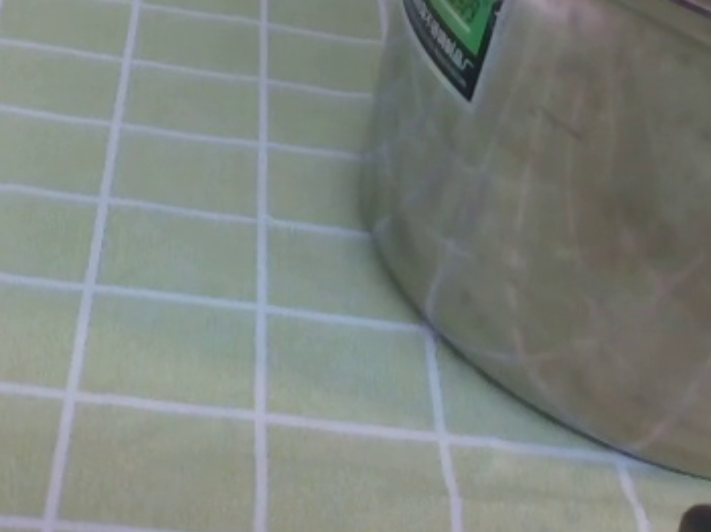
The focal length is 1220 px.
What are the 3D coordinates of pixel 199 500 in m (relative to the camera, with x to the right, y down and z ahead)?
(-0.041, 0.061, 0.316)

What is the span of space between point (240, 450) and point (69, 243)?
0.315ft

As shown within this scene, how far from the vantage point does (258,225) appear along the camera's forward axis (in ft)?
1.344

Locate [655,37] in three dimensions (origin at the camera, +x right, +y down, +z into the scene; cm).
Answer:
(6.4, -4.9, 26.8)

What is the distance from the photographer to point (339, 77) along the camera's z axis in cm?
49.5

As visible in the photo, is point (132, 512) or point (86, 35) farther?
point (86, 35)

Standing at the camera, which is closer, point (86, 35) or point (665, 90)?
point (665, 90)

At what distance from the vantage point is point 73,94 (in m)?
0.446

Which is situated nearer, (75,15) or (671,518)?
(671,518)

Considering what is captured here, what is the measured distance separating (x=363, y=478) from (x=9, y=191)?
0.155 meters

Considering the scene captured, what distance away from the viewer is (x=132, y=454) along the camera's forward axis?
323 mm

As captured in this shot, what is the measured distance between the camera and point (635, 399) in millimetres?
340

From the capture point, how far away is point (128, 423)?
0.330 metres

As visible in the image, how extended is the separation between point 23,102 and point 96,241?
81mm

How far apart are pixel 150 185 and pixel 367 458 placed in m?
0.132

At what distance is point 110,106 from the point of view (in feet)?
1.462

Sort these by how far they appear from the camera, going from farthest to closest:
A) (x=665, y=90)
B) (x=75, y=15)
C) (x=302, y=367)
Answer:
(x=75, y=15)
(x=302, y=367)
(x=665, y=90)

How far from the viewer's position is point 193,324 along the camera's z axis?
1.200 ft

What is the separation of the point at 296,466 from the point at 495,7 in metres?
0.132

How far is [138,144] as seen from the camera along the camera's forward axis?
0.431 metres

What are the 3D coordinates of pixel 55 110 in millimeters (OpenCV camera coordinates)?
(-108, -56, 436)

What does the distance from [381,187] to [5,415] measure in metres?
0.140

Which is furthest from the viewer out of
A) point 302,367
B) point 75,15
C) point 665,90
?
point 75,15
